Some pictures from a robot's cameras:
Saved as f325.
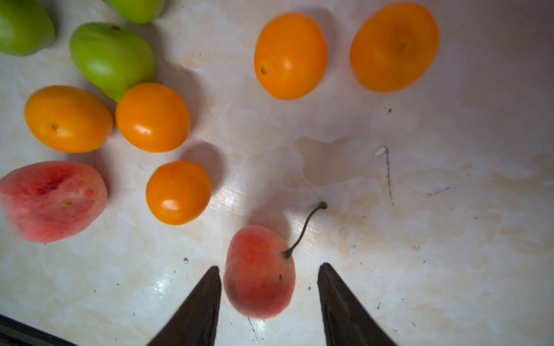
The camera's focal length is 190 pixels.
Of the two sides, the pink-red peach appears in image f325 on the left.
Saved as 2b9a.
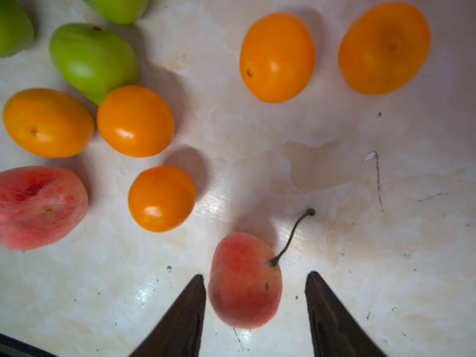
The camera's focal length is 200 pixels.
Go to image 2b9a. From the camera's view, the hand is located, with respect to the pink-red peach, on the right.
